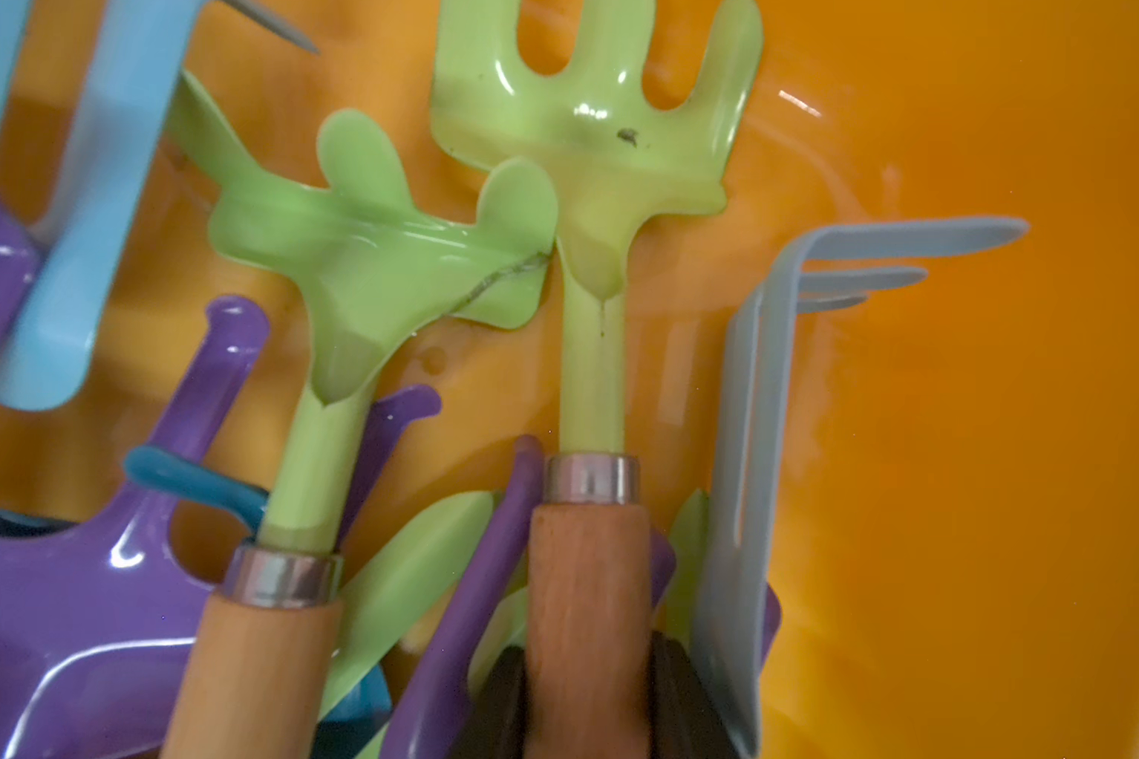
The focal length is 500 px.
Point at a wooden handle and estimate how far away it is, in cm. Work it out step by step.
Position in the image: (586, 642)
Edge pixels: (526, 668), (647, 669)
Size in the image = √((647 − 526)² + (669 − 668)²) = 121 px
Physical size ≈ 2.0 cm
Distance from the camera = focal length × physical size / size in the image = 500 × 2.0 / 121 = 8.3 cm
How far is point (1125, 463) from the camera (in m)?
0.08
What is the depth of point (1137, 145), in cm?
8.1
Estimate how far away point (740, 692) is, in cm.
8.6
